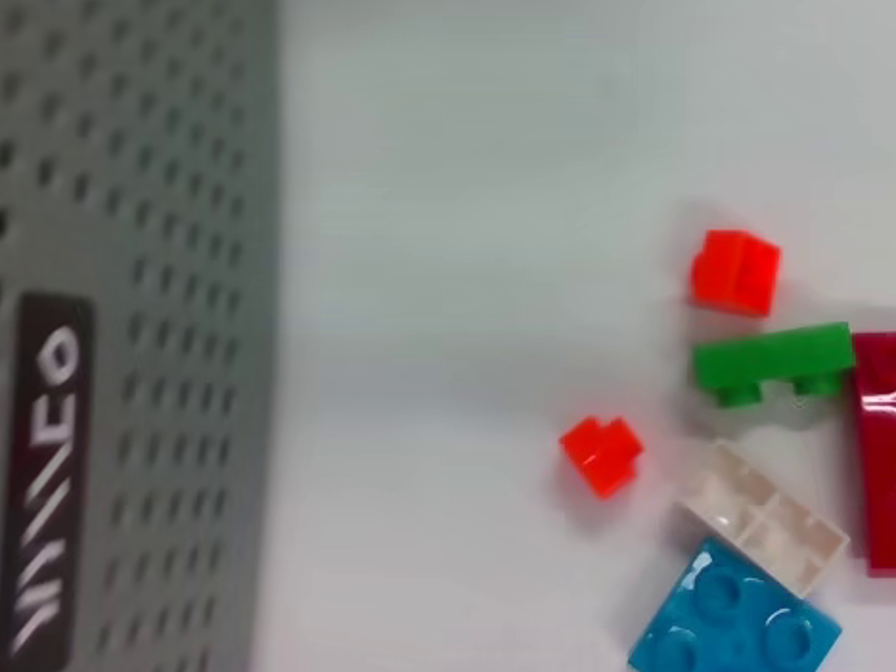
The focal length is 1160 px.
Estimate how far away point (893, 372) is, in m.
0.238
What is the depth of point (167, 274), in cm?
21.4
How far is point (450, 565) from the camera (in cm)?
26.2
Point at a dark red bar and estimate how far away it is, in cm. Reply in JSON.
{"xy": [895, 374], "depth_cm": 23.8}
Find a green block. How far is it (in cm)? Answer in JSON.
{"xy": [810, 355], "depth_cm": 23.9}
